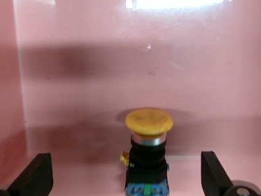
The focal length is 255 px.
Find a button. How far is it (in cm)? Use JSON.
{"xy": [148, 160], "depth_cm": 20.3}
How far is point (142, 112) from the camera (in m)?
0.216
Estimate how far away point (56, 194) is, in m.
0.237
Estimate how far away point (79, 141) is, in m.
0.228
